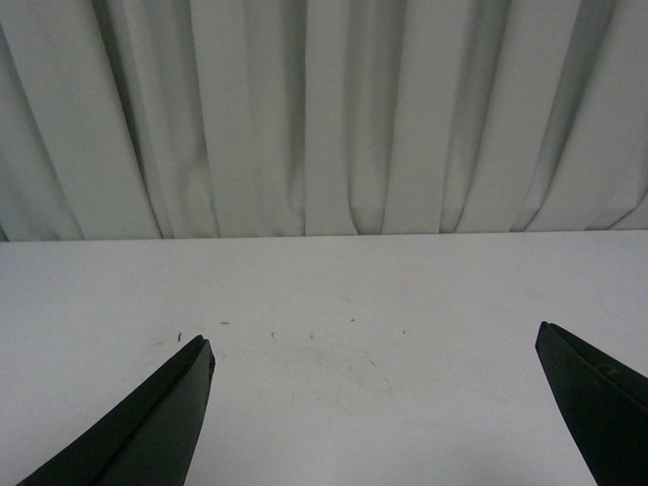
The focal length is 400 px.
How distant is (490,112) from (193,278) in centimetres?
47.9

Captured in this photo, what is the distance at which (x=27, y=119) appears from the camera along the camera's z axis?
54.5 cm

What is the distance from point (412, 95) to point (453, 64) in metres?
0.061

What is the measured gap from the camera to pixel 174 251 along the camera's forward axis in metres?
0.654

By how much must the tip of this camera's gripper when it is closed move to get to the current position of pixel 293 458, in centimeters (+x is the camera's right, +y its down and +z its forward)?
(-3.5, 16.0, 24.7)

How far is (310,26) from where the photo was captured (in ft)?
1.552

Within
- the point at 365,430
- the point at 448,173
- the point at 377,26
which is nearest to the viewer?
the point at 365,430

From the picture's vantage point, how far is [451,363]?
1.436ft

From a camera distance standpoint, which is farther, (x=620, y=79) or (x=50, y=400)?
(x=620, y=79)

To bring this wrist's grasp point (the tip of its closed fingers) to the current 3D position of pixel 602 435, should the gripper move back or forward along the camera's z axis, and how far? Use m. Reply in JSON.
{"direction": "back", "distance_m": 0.021}

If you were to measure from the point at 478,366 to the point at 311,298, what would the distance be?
0.734 feet

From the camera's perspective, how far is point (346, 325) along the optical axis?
49.3 cm

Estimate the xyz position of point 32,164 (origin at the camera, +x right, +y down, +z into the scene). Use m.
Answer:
(-0.424, -0.121, 0.581)

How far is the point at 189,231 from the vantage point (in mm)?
649

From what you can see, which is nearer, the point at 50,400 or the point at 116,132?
the point at 50,400

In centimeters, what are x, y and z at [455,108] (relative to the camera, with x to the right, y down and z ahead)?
(18.1, -19.3, 55.7)

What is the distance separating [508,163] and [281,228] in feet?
1.136

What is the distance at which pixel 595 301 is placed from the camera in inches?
21.03

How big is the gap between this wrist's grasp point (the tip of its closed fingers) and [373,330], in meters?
0.395

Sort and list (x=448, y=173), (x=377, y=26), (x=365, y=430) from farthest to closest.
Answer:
(x=448, y=173) > (x=377, y=26) > (x=365, y=430)

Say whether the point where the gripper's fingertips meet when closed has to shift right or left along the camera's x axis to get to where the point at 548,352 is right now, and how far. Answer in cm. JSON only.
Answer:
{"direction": "right", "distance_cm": 4.6}

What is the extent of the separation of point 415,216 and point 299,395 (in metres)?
0.331

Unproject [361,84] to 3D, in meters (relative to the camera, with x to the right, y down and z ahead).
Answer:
(0.050, -0.219, 0.538)

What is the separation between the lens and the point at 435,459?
34.5 cm

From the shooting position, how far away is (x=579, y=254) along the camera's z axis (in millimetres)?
639

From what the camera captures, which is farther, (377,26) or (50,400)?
(377,26)

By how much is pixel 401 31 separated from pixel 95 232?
52.9 centimetres
